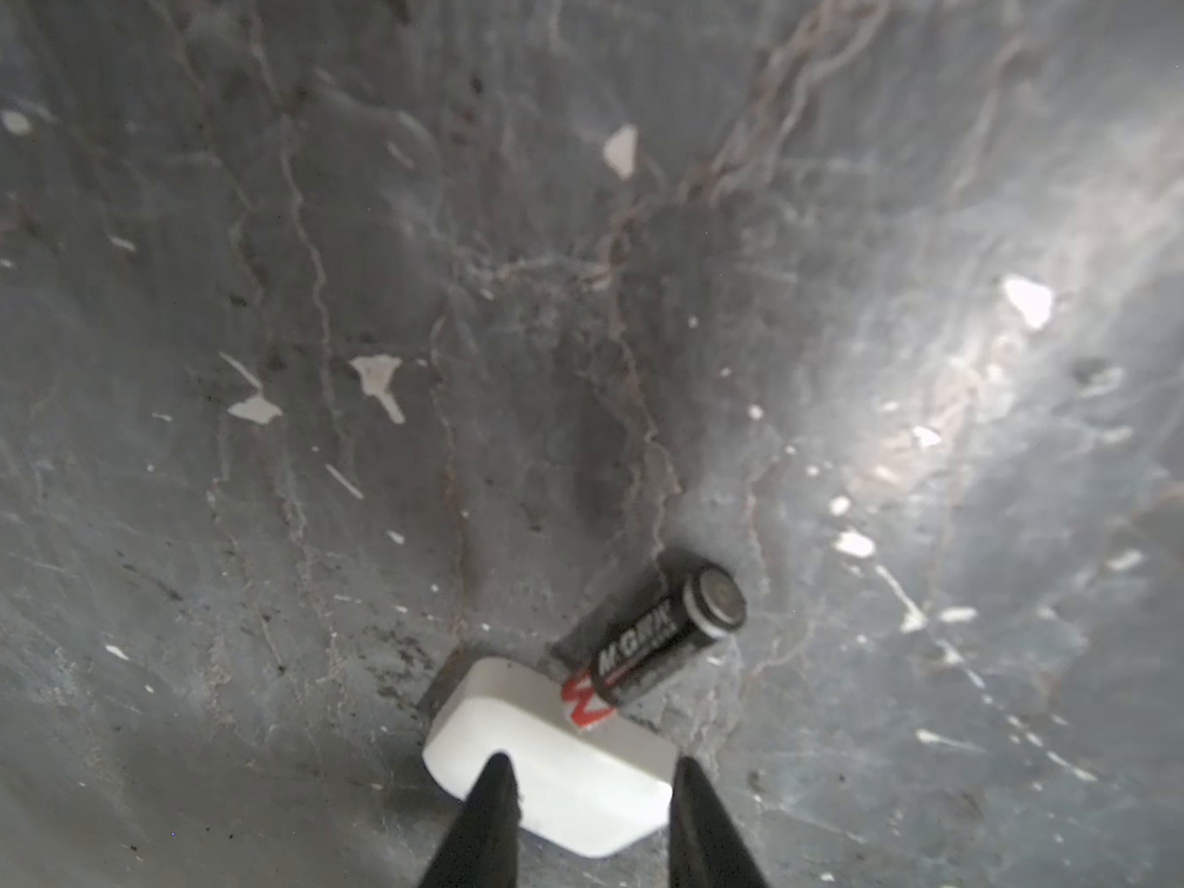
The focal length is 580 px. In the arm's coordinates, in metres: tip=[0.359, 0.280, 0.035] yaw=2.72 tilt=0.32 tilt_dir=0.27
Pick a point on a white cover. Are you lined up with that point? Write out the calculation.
White cover: pixel (518, 711)
Spot straight below the gripper: (610, 687)
Offset right in the image ≈ -0.018 m
Offset up in the image ≈ -0.010 m
Image right, in the arm's axes = (cos(yaw), sin(yaw)) = (cos(2.72), sin(2.72)) = (-0.912, 0.409)
Image up, in the arm's axes = (-sin(yaw), cos(yaw)) = (-0.409, -0.912)
Move = offset right * image right + offset up * image up = -0.018 * (-0.912, 0.409) + (-0.010) * (-0.409, -0.912) = (0.021, 0.002) m
New position = tip + move = (0.359, 0.280) + (0.021, 0.002) = (0.380, 0.282) m
Length of the move = sqrt(0.021^2 + 0.002^2) = 0.021 m
Lined up (within 0.02 m)? 0.021 >= 0.02, so no
